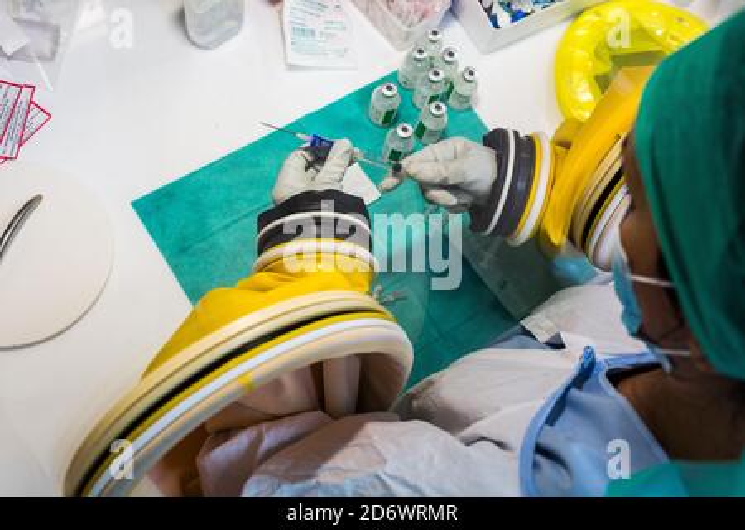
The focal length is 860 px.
Operator: How far are the black glove cuff at (315, 219) and the face mask at (633, 303) from each other?
(1) 125 millimeters
(2) 1307 millimeters
(3) 273 millimeters
(4) 597 millimeters
Robot: (3)
Operator: what length is the syringe
(1) 151 millimeters
(2) 310 millimeters
Robot: (1)
Operator: Let me know the length of the black glove cuff at (315, 219).
(1) 62 millimeters
(2) 97 millimeters
Robot: (2)
